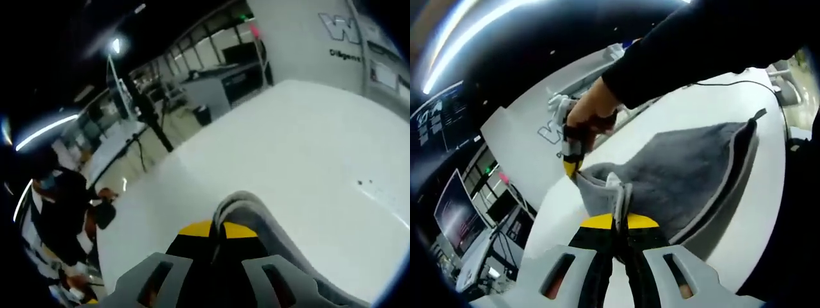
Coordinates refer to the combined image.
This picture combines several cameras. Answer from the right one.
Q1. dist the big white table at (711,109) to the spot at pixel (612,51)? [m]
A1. Looks like 2.90 m.

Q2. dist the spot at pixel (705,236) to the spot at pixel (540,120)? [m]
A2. Looks like 2.98 m.

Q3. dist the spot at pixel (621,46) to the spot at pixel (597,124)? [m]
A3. Looks like 3.18 m.

